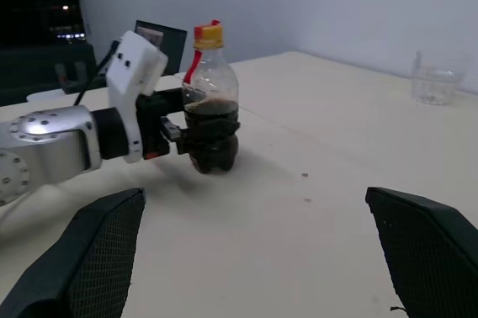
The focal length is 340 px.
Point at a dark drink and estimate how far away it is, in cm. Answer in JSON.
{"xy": [215, 156], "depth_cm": 37.4}
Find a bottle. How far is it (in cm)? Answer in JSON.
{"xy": [211, 82], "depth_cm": 34.5}
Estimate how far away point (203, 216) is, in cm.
32.3
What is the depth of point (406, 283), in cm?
8.2
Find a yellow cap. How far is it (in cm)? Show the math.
Location: (209, 35)
Endpoints: (195, 36), (222, 34)
Apparent size = sqrt((222 - 195)^2 + (36 - 34)^2) = 27 px
True size ≈ 2.8 cm
Distance from the camera = focal length * true size / apparent size = 340 * 2.8 / 27 = 35.3 cm
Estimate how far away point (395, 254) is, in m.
0.087
